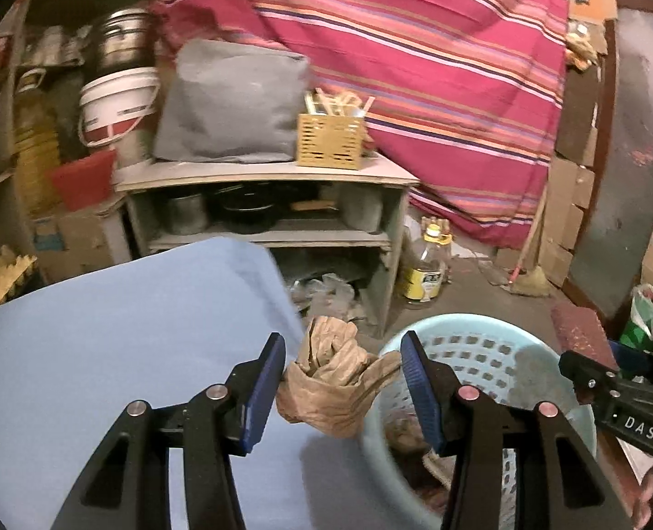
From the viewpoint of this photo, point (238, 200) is 747mm away.
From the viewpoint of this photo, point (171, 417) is 67mm away.
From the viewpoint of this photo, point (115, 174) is 671mm away.
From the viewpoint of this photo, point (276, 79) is 581mm away.
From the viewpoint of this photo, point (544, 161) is 1052mm away.
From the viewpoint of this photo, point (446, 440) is 58mm away.
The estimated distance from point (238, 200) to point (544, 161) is 1429mm.
